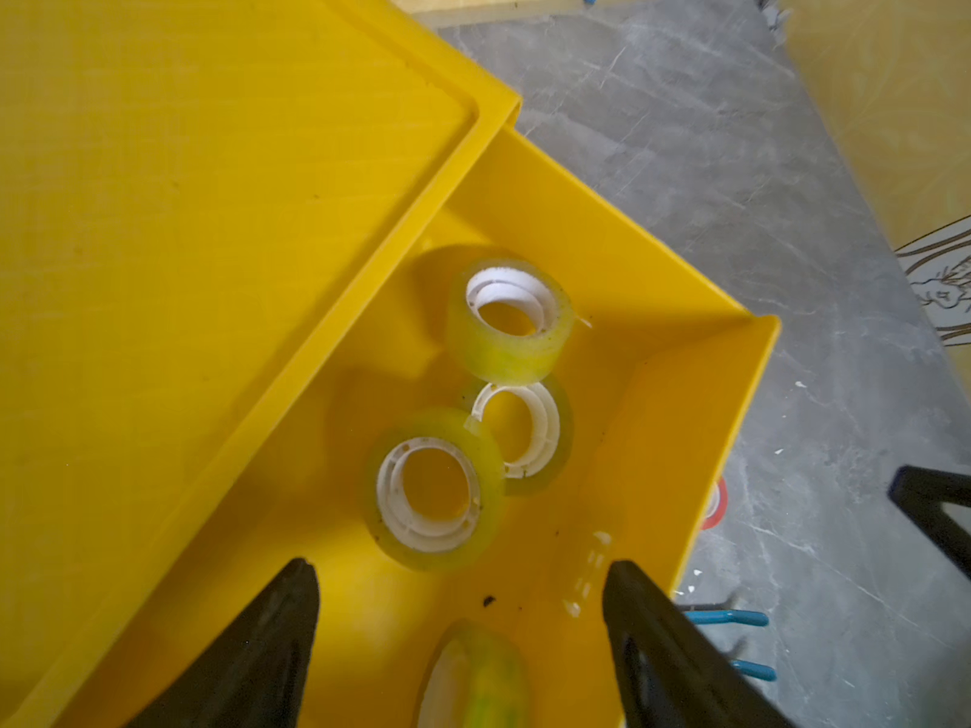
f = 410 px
What is the depth gap between the gripper fingertips and the blurred roll @ (x=474, y=673), along the approach direction only in centimeters? Digits only.
0.9
Lateral offset, tool tip to the blurred roll @ (x=474, y=673) in centimeters? Digits only. Positive means right.
0.6
How far up or down in the gripper frame must the TCP shift to be aligned with the blurred roll @ (x=474, y=673) in centimeters? Digits only. Use signs: + is down.
5.3
